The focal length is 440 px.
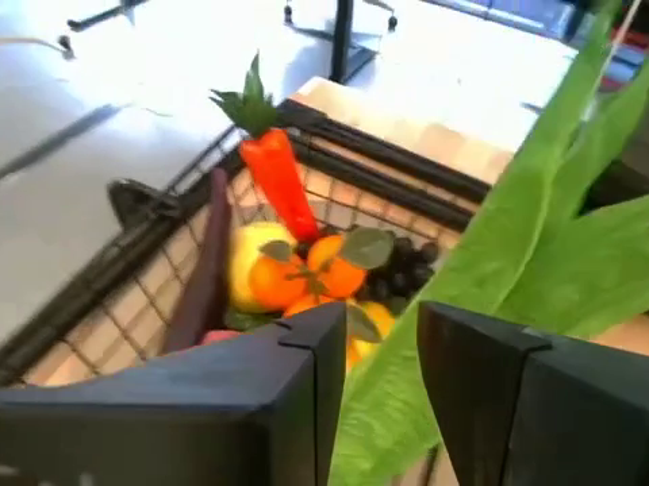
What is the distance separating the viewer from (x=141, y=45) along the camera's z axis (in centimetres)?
223.5

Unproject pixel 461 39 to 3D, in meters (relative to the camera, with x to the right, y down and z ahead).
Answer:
(0.778, -1.151, 2.442)

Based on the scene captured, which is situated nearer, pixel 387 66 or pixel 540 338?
pixel 540 338

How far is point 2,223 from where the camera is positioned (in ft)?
4.63

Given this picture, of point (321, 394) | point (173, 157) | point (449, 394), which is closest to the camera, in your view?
point (321, 394)

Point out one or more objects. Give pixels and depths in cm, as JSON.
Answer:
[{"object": "orange carrot", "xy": [276, 182], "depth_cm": 36.8}]

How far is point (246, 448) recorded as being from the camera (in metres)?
0.04

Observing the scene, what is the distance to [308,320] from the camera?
80 millimetres

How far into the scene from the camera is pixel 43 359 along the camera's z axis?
35.9 centimetres

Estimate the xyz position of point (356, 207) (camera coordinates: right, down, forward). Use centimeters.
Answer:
(3.6, -4.0, 49.3)

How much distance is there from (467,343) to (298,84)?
2.17 metres

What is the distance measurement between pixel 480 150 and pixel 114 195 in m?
0.45

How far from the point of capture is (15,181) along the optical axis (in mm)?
1541

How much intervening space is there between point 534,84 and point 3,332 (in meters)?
2.40

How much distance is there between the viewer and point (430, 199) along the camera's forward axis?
0.49 meters

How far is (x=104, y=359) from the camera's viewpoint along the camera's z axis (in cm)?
36.2

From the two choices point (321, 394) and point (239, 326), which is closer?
point (321, 394)

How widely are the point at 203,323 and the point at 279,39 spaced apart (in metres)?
2.34
